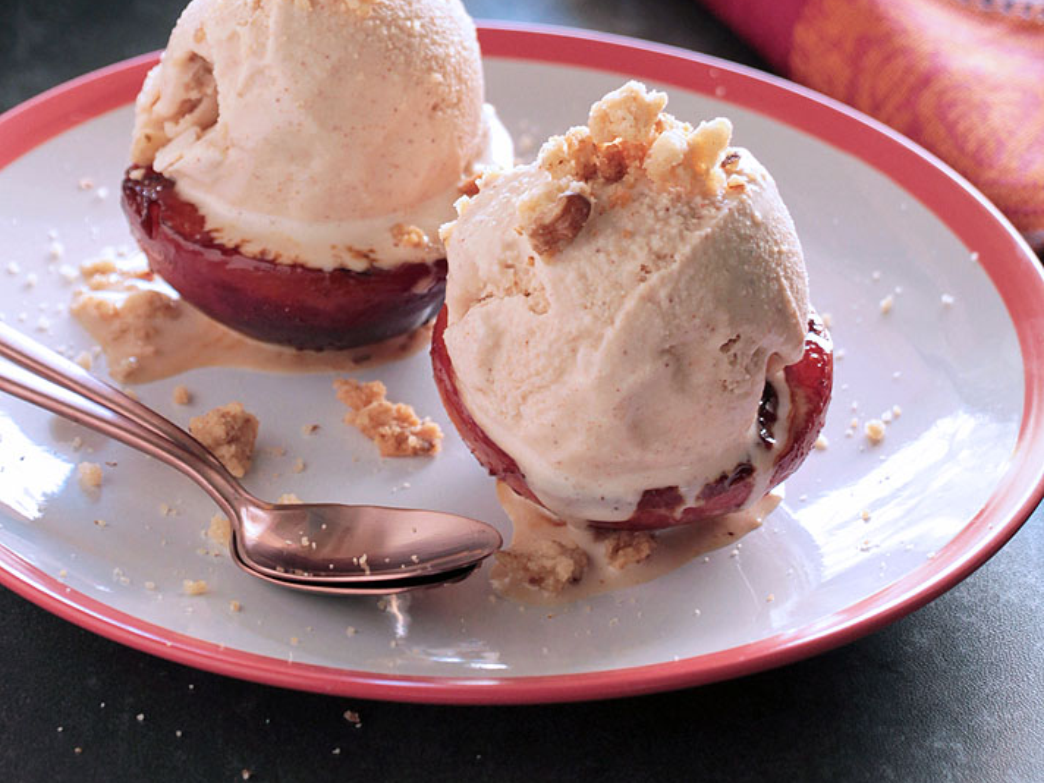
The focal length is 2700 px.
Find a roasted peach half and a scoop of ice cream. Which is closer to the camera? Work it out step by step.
Roasted peach half: at (270, 279), depth ≈ 50.6 cm
Scoop of ice cream: at (626, 313), depth ≈ 45.7 cm
Compare the depths: 45.7 < 50.6
Answer: scoop of ice cream
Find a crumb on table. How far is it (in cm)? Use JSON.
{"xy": [387, 420], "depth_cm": 50.4}
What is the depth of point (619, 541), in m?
0.470
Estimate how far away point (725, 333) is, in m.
0.460
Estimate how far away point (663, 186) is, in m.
0.460
